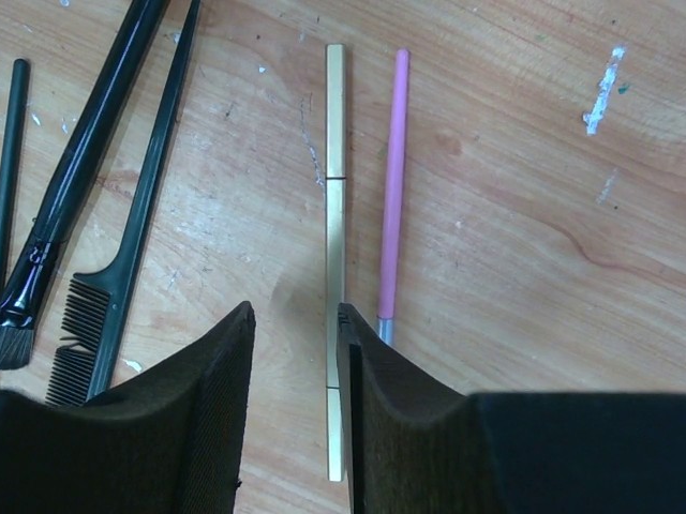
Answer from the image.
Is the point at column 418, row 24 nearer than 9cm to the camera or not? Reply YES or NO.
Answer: NO
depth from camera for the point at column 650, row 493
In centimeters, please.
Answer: 3.1
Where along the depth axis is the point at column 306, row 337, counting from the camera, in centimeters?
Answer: 16.6
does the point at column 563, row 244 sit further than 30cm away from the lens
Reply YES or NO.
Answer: NO
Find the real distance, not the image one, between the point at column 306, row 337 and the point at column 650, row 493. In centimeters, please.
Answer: 14.1
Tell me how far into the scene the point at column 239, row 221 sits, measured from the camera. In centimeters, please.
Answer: 15.8
